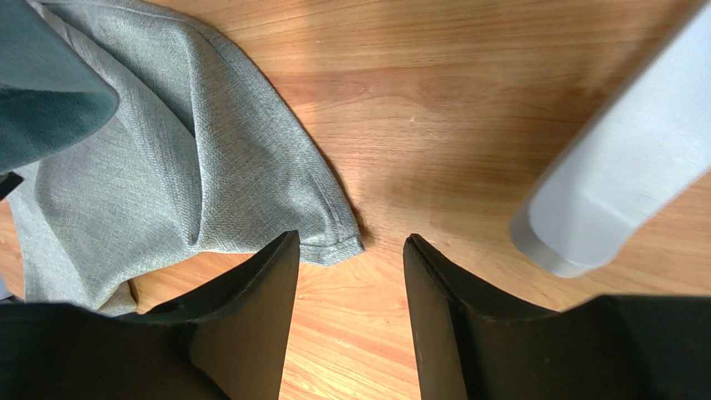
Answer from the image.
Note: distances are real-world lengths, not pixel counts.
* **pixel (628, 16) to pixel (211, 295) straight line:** 142 mm
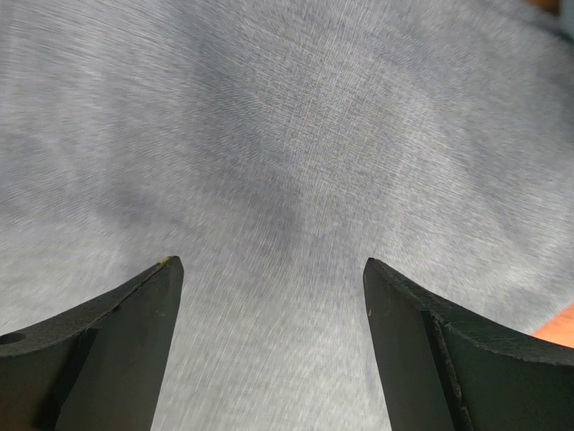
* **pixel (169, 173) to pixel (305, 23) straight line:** 93 mm
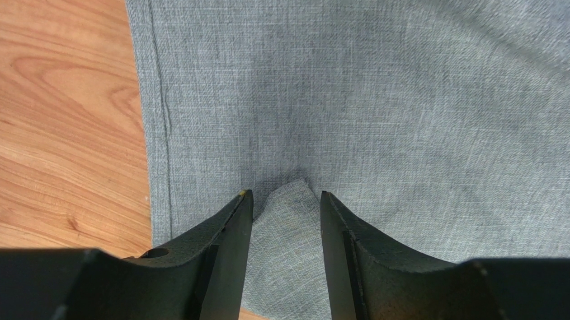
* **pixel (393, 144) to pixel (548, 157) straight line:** 84 mm
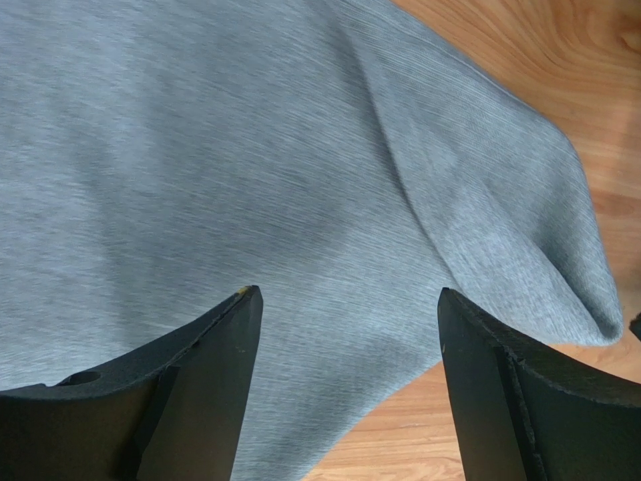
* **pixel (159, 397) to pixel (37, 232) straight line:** 129 mm
